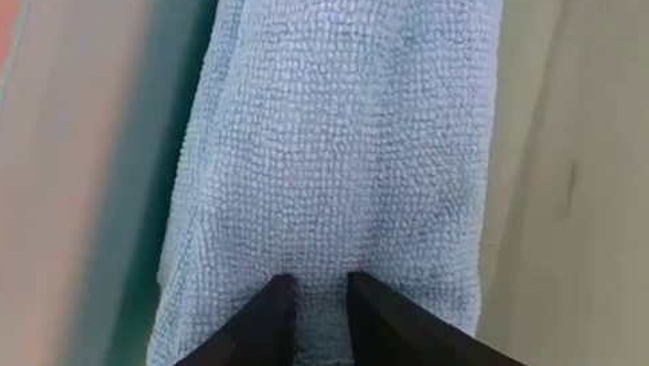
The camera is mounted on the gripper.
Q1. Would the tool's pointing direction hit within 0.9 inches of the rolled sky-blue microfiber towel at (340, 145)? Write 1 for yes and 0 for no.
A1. 0

